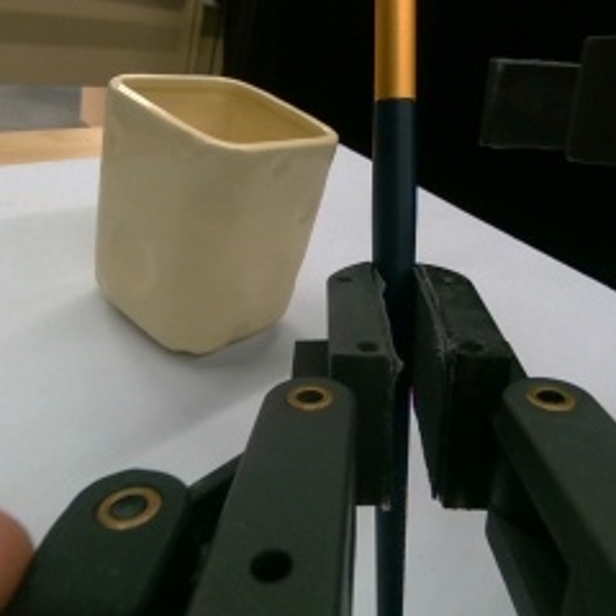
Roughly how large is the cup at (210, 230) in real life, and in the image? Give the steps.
Real size ~ 14.1 cm
Endpoints: (199, 353), (225, 77)
Apparent size = sqrt((225 - 199)**2 + (353 - 77)**2) = 277 px
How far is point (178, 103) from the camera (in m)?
0.272
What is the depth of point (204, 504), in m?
0.067
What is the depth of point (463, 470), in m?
0.080
